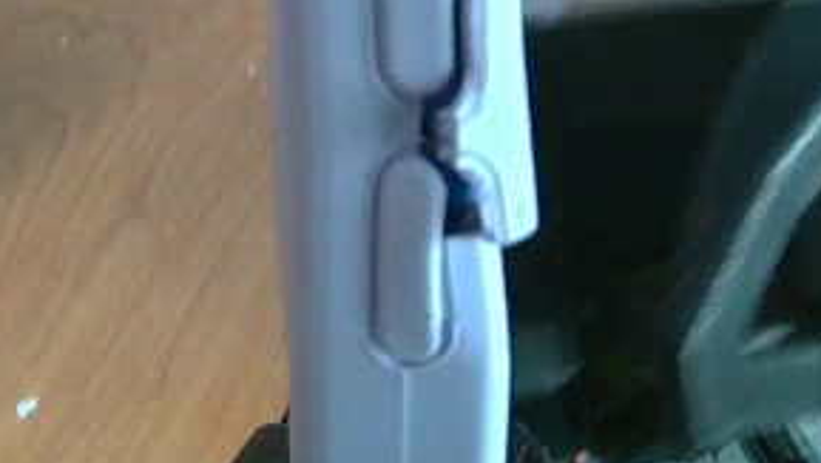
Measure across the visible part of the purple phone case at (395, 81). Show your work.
Actual size ≈ 1.3 cm
Edge pixels: (275, 83), (525, 79)
Apparent size = √((525 - 275)² + (83 - 79)²) = 250 px
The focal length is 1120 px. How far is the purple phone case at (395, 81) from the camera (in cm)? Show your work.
Distance = focal length · actual size / apparent size = 1120 · 1.3 / 250 = 5.8 cm
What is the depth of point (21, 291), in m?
0.324
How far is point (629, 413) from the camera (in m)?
0.135
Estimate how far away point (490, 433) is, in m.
0.062
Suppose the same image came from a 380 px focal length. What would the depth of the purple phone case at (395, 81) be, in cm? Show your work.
Distance = focal length · actual size / apparent size = 380 · 1.3 / 250 = 2.0 cm
